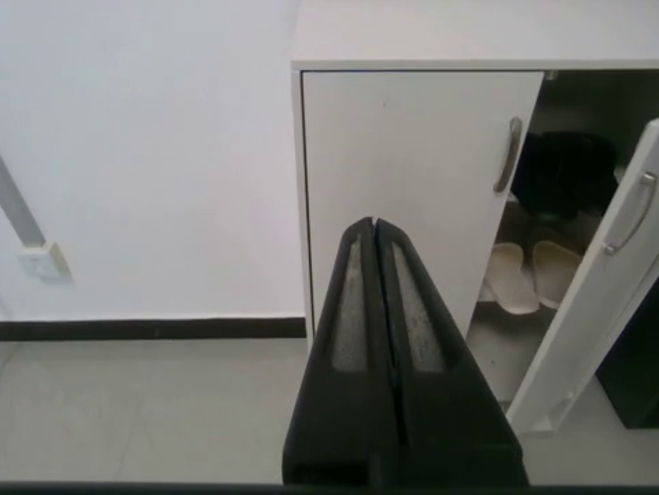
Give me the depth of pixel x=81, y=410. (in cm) 102.6 cm from the camera.
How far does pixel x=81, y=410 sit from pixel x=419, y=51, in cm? I'd say 103.4 cm.
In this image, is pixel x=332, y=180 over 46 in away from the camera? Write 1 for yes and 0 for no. 0
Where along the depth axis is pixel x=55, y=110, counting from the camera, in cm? Its depth is about 77.4 cm.
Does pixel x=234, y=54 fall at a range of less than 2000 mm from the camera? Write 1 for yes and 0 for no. 1
